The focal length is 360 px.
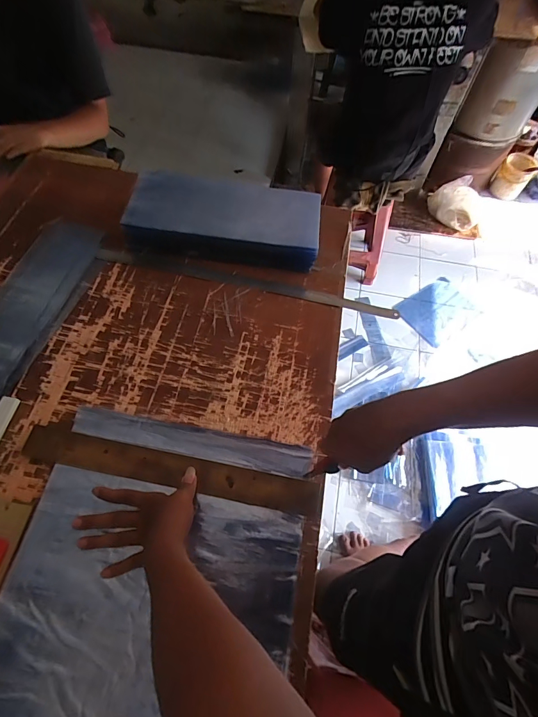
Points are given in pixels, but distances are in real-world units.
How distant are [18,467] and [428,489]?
1.353 m

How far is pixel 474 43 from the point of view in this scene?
1.113 m

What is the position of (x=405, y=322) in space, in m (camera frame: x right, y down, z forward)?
(0.675, -0.179, 1.799)

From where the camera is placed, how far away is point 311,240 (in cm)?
69.1

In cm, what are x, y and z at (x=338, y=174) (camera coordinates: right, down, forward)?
(26.5, -70.3, 139.2)

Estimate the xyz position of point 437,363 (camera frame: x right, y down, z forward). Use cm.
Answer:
(77.6, 2.5, 167.7)

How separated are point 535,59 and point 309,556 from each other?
7.137 ft

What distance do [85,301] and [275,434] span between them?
0.437m

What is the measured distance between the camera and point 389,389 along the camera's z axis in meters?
1.603

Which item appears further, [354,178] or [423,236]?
[423,236]

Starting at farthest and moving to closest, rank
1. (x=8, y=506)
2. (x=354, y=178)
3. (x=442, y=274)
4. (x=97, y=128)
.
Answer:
1. (x=442, y=274)
2. (x=354, y=178)
3. (x=97, y=128)
4. (x=8, y=506)

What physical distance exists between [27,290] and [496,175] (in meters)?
2.535

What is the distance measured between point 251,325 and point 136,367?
21.9 cm

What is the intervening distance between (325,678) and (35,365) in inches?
31.87

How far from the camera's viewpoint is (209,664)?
258mm

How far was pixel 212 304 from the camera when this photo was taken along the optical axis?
70.2 centimetres

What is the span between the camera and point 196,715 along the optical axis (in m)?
0.222

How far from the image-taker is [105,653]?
0.441 metres

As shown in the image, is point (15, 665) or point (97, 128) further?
point (97, 128)

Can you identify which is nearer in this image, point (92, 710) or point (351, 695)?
point (92, 710)

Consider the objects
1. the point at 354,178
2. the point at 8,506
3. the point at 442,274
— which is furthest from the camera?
the point at 442,274

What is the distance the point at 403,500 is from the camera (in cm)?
138.2

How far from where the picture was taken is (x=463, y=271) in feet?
6.520
